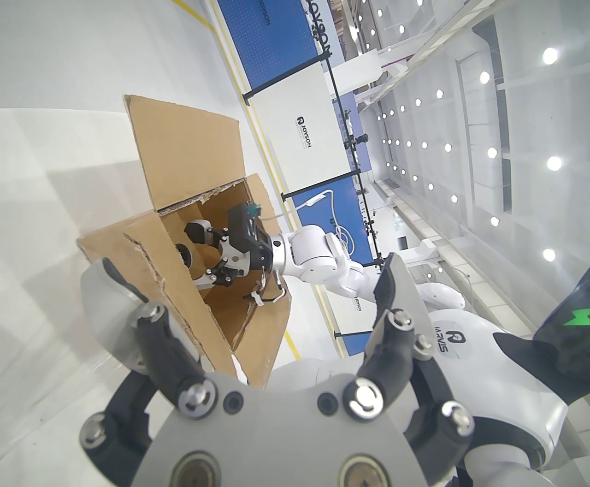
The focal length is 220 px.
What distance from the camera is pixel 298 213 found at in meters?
3.477

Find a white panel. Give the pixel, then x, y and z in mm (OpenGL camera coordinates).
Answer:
(306, 133), at (321, 1471, -2823)

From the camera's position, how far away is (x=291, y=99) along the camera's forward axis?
268.8cm

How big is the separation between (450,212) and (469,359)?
286.30 inches

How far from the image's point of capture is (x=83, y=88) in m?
0.969

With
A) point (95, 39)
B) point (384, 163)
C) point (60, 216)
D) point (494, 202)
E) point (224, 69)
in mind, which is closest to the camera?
point (60, 216)

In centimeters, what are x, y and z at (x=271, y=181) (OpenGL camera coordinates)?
(-14.5, 93.5, -312.8)

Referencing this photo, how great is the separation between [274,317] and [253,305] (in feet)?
0.274

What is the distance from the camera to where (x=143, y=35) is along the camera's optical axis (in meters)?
1.397

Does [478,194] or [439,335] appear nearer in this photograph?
[439,335]

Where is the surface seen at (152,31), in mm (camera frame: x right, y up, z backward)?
(-955, 1600, -1494)

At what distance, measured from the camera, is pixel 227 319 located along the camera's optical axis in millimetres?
406

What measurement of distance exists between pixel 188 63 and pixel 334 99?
1.795m

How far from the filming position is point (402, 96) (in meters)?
6.358

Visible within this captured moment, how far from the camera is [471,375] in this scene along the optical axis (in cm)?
35.0

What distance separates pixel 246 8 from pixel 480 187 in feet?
18.753

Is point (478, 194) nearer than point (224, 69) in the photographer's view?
No

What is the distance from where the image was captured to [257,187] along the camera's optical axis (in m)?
0.572
